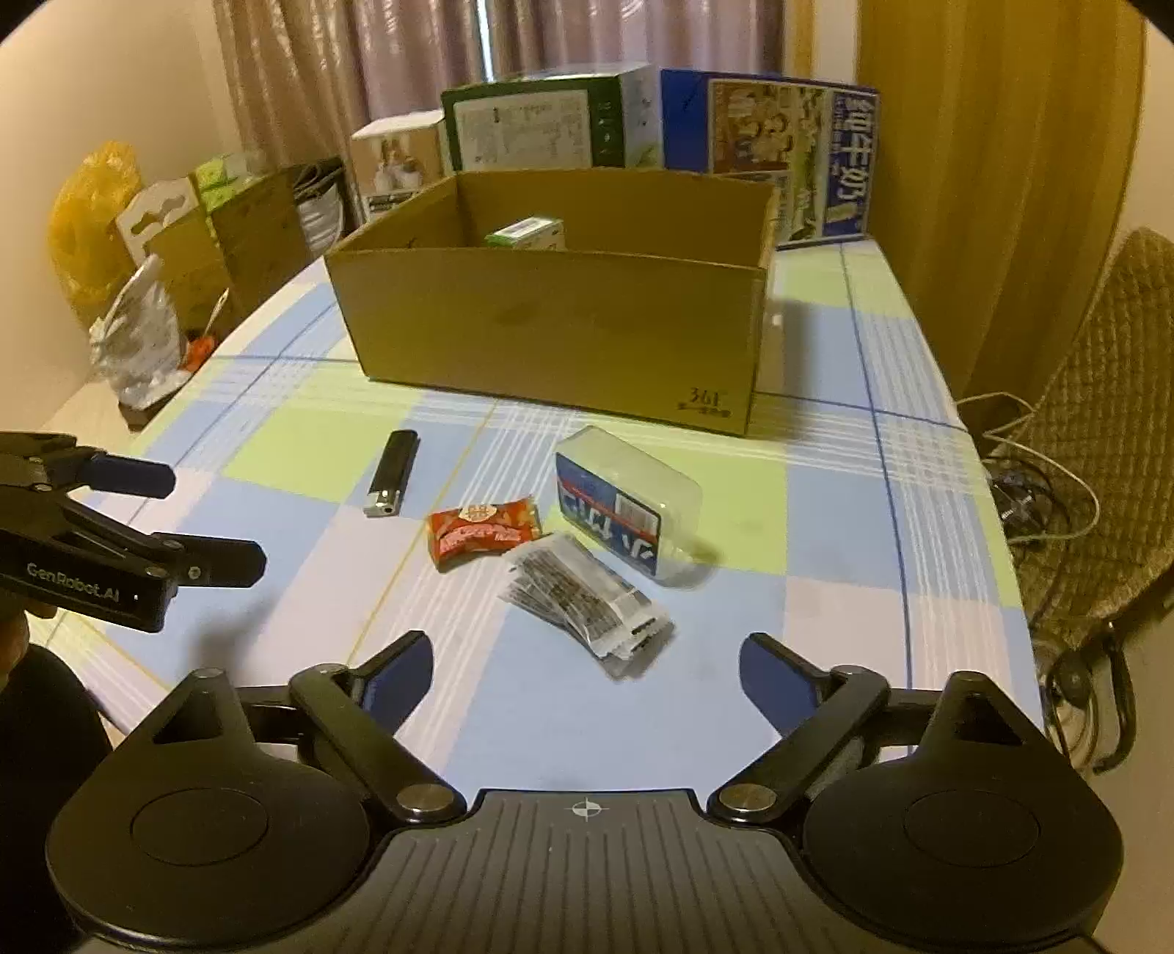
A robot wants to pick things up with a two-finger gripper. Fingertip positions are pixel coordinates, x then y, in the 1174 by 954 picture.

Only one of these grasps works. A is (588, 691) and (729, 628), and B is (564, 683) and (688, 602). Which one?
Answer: B

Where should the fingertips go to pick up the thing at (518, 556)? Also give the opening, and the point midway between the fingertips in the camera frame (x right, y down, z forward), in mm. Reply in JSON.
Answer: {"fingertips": [[549, 663], [690, 608]], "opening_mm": 80, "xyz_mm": [19, 67, 278]}

